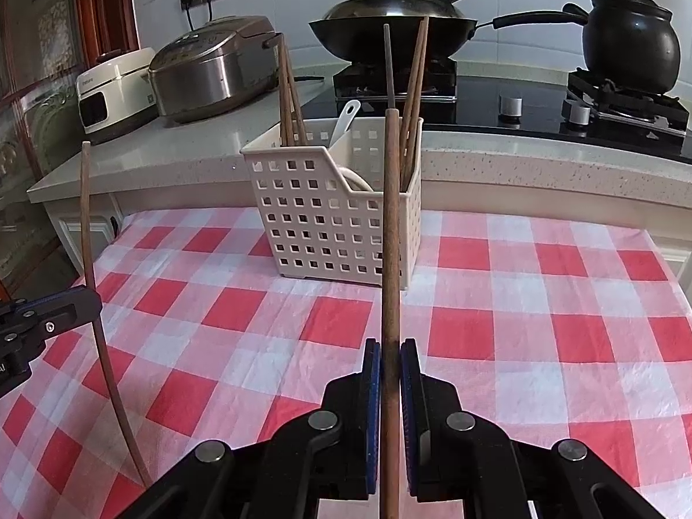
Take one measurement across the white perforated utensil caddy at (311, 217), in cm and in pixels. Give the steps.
Actual span ≈ 16.3 cm
Edges: (311, 278), (312, 119)
Span in the image = √((312 - 311)² + (278 - 119)²) = 159 px
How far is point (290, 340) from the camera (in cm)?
30.9
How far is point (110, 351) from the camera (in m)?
0.295
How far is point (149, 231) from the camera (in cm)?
48.9
